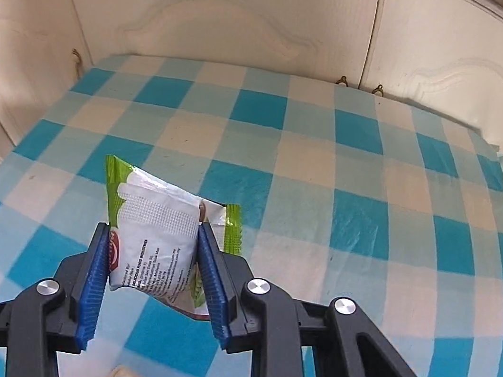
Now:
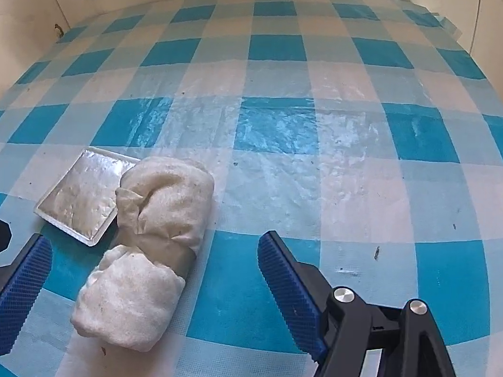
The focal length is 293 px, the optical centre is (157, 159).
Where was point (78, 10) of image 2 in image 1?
[104, 41]
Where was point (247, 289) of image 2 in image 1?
out of view
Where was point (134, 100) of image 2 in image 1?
hidden
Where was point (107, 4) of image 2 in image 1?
[143, 45]
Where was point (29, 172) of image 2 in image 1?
hidden
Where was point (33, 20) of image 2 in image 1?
[47, 37]
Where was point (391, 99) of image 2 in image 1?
[443, 331]
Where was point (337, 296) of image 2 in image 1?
on the gripper
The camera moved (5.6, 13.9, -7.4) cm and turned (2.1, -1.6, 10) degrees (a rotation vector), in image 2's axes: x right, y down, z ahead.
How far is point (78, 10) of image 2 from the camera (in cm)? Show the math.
Match in image 1: (104, 41)
Lens distortion: too large to triangulate
Depth ≈ 49.7 cm
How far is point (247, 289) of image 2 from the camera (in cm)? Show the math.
Match in image 1: out of view, so can't triangulate
Depth ≈ 12.1 cm
